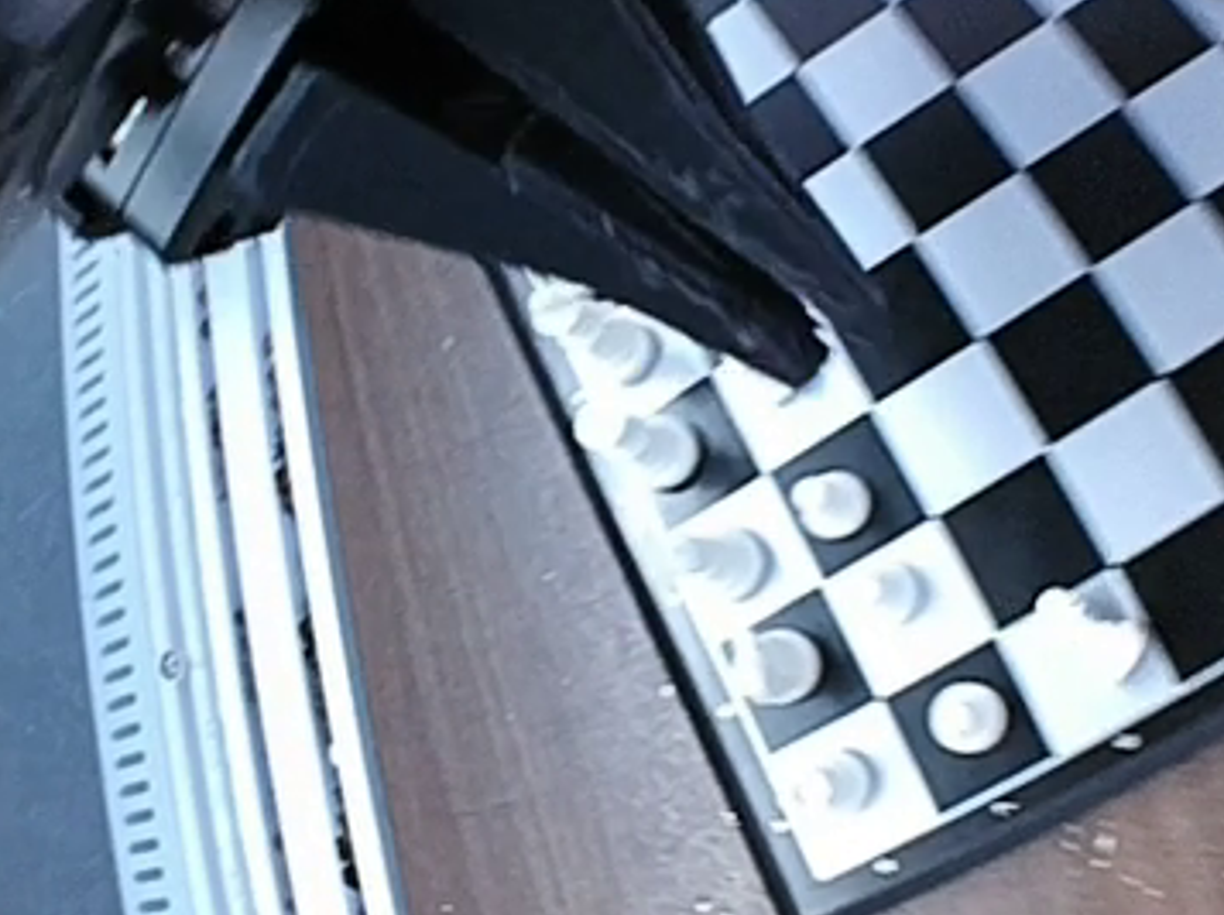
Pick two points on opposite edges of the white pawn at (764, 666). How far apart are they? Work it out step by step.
Physical span ~ 2.1 cm
Endpoints: (732, 666), (821, 666)
Span in the image = 821 - 732 = 89 px
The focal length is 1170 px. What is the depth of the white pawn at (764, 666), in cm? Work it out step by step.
Depth = focal length * physical span / span in the image = 1170 * 2.1 / 89 = 27.6 cm
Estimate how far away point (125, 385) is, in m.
0.437
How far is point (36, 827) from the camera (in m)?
0.431
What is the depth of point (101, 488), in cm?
43.5
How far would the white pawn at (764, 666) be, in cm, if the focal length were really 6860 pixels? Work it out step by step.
Depth = focal length * physical span / span in the image = 6860 * 2.1 / 89 = 161.9 cm
